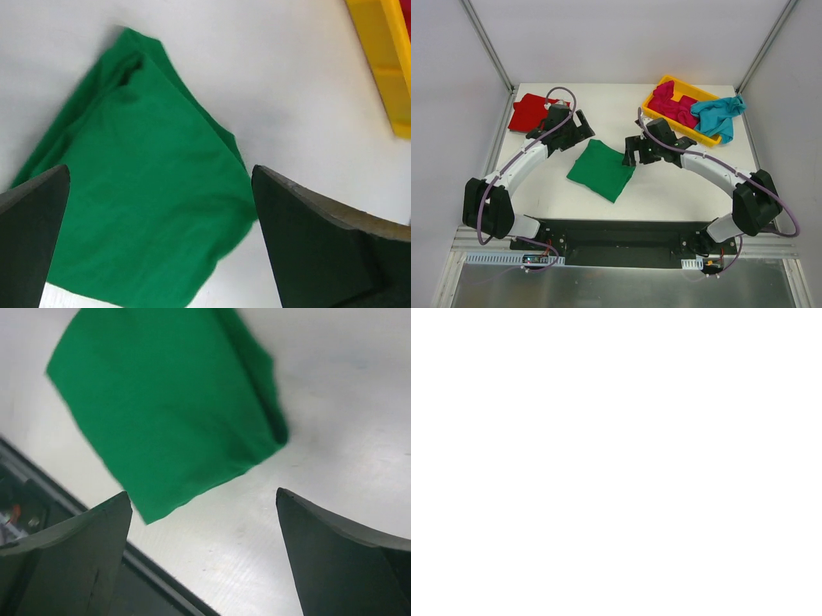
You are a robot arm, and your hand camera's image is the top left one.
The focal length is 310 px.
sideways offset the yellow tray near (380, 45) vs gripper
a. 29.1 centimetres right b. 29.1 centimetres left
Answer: a.
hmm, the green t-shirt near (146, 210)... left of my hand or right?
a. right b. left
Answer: b.
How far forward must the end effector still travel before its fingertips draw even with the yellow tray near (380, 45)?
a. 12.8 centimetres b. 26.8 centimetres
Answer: b.
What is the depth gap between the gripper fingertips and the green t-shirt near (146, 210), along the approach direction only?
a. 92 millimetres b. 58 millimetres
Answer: b.
